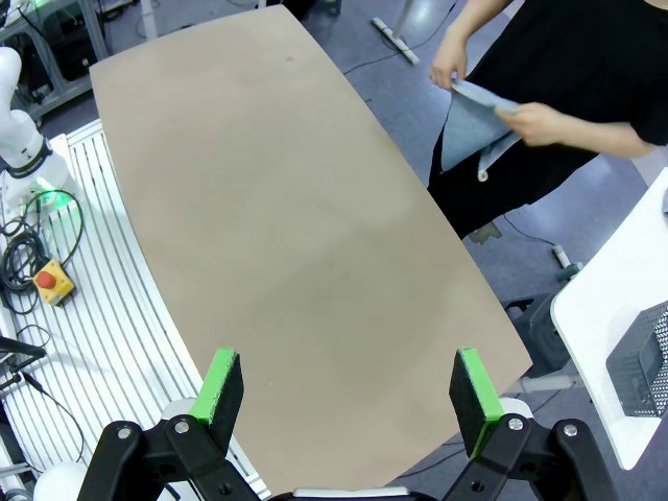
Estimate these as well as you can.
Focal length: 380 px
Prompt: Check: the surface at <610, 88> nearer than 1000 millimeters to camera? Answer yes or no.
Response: yes

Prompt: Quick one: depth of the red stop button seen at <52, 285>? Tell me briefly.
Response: Along the camera's viewing axis, the red stop button seen at <52, 285> is 649 millimeters out.

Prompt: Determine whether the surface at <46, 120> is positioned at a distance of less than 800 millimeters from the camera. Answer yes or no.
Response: no

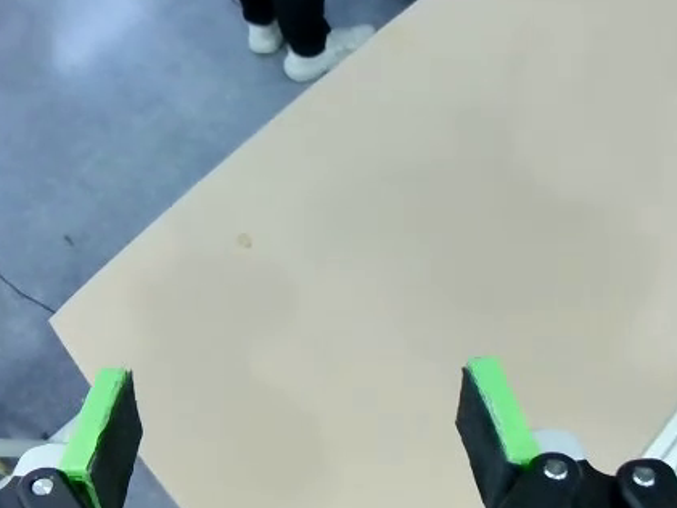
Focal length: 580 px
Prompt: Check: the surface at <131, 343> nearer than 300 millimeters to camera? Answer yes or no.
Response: no

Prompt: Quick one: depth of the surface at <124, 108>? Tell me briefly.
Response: Along the camera's viewing axis, the surface at <124, 108> is 1843 millimeters out.

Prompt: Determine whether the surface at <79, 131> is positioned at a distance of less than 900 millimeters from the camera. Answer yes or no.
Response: no

